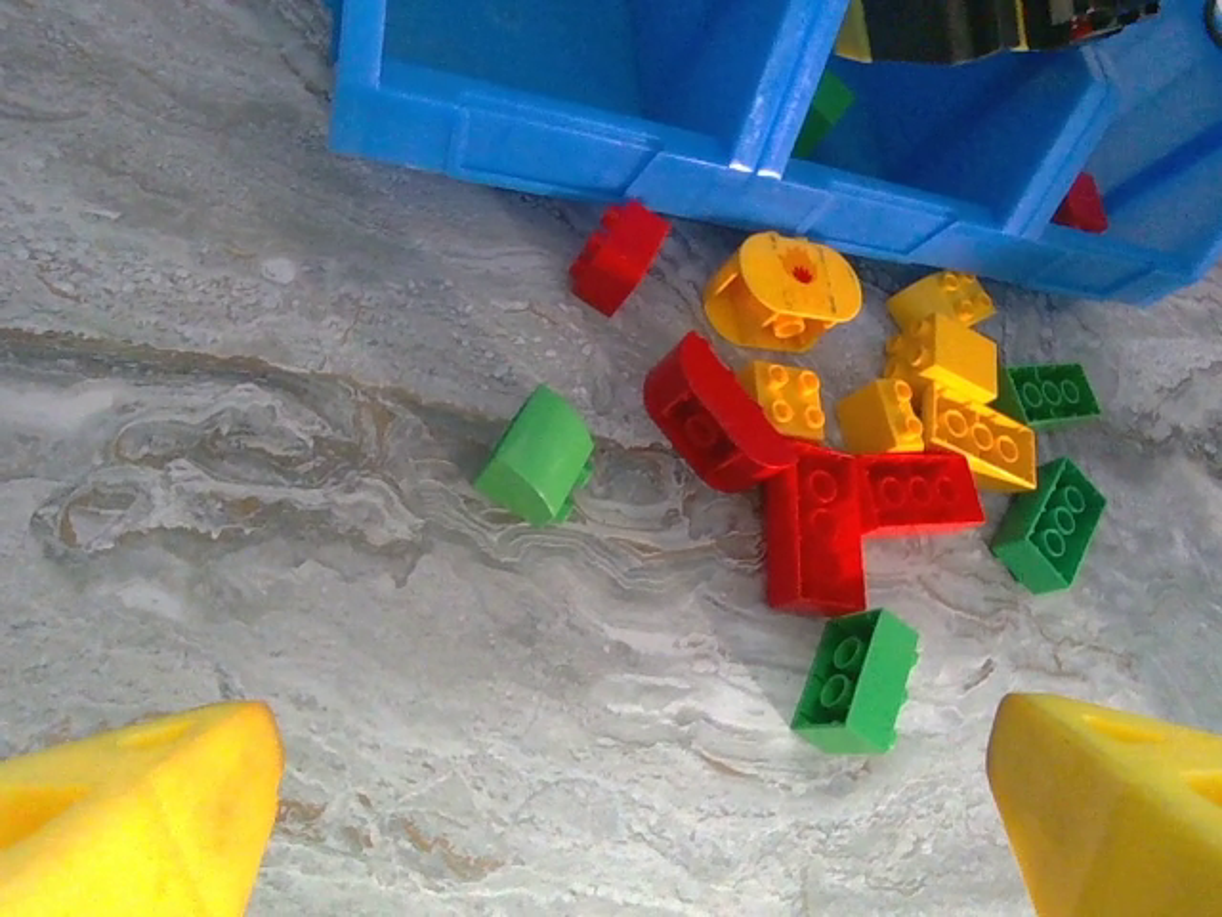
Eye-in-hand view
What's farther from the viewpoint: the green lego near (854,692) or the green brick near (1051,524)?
the green brick
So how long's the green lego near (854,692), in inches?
2.0 in
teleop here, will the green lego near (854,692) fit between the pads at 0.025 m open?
no
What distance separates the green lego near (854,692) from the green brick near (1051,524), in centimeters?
15.6 cm
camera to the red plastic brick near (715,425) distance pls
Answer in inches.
11.1 in
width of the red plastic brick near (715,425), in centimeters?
3.5 cm
